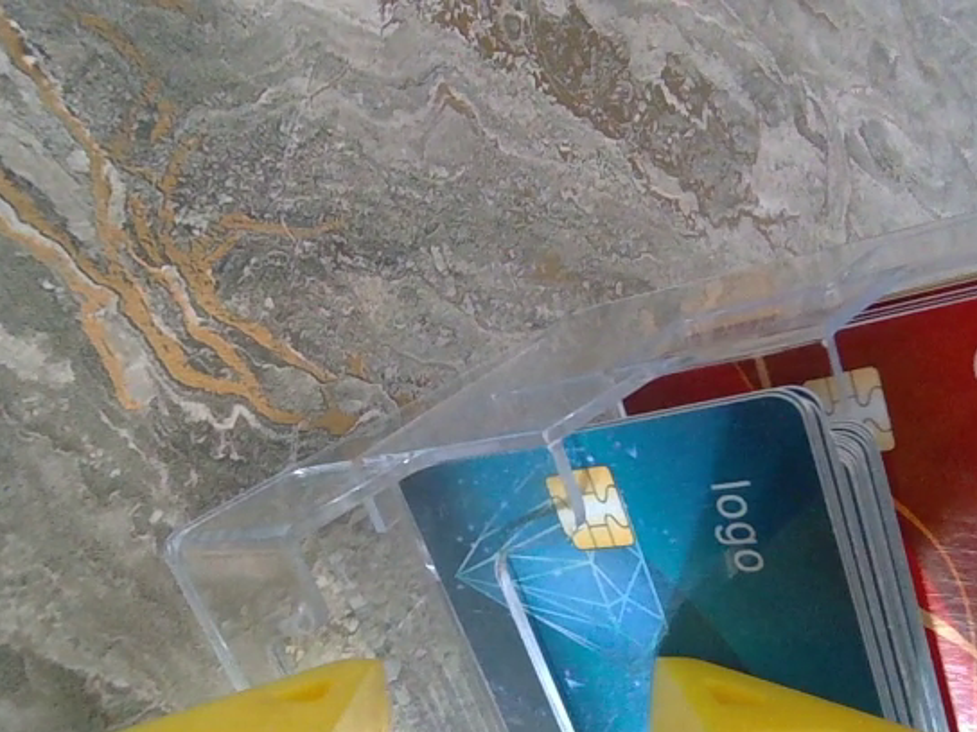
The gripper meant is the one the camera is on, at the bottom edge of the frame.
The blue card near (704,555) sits 3.3 cm from the gripper's fingertips.
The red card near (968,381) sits 6.6 cm from the gripper's fingertips.
